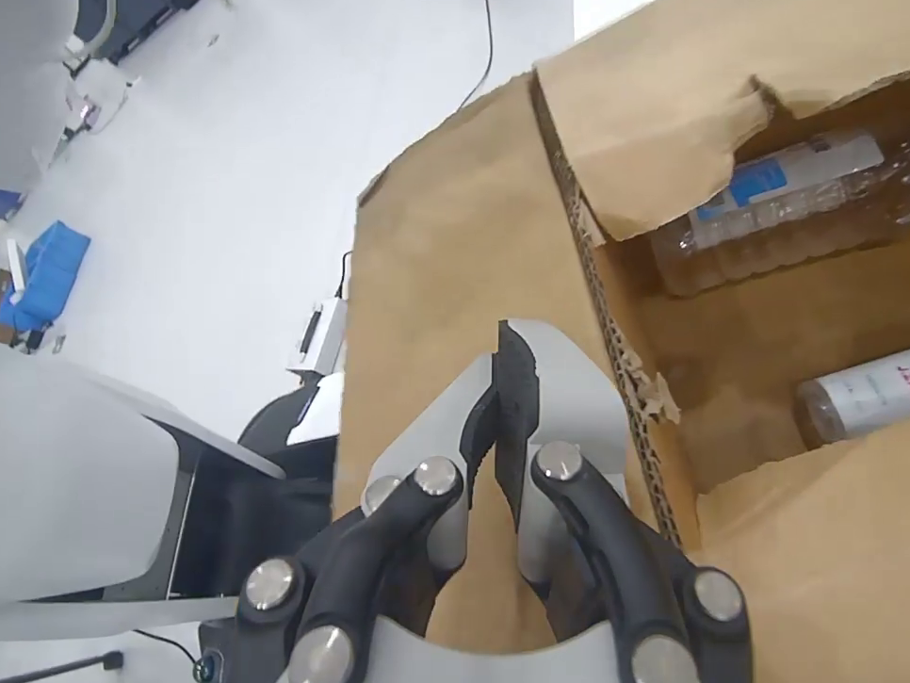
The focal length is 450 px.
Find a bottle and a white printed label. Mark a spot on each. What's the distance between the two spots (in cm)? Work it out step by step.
Bottle: at (824, 196), depth ~ 23.5 cm
White printed label: at (824, 157), depth ~ 22.4 cm
Gap across the image ~ 1.8 cm
Depth gap = 23.5 - 22.4 = 1.1 cm
Distance = sqrt(gap across the image**2 + depth gap**2) = sqrt(1.8**2 + 1.1**2) = 2.1 cm
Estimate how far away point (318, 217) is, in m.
1.69
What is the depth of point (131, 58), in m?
3.90
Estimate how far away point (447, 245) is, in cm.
19.9
